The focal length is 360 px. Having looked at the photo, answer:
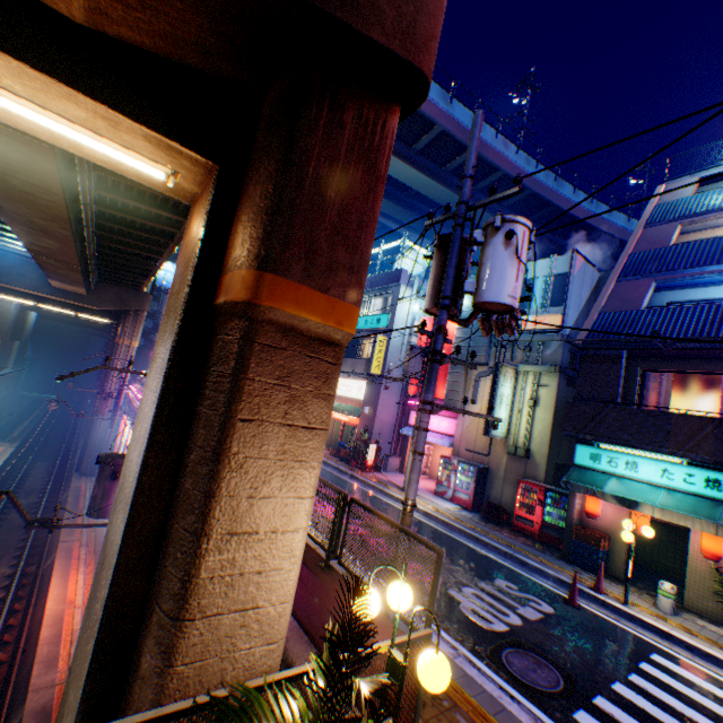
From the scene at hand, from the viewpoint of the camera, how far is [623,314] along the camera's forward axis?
1262cm

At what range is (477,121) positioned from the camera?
708 centimetres

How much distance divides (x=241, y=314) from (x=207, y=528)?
2158 millimetres

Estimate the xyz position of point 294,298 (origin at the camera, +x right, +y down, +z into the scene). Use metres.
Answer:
(-0.72, -0.67, 3.89)

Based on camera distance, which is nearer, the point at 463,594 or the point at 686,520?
the point at 463,594

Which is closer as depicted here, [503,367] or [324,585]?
[324,585]

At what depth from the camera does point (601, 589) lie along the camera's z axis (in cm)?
1029

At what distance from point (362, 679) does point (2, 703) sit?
16902 mm

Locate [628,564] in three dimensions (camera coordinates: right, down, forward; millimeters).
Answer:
(7339, 5570, 9930)

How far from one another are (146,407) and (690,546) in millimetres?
14617

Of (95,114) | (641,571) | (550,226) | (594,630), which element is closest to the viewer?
(95,114)

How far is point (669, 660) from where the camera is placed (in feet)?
25.9

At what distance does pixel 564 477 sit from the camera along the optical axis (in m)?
12.4

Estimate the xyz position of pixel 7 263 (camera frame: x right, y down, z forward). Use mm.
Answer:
(-24676, -6808, 25188)

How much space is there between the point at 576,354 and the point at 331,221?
459 inches

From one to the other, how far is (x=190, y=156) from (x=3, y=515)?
29.2 m

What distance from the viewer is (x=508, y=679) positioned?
627 centimetres

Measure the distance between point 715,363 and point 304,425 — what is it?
12980mm

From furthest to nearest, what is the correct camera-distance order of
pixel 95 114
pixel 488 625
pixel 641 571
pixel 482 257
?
pixel 641 571 > pixel 488 625 > pixel 482 257 > pixel 95 114

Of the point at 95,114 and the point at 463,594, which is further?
the point at 463,594

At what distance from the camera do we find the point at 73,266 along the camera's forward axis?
18531mm

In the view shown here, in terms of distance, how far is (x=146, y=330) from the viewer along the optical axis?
58.7m

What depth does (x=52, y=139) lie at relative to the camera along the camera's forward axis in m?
4.41
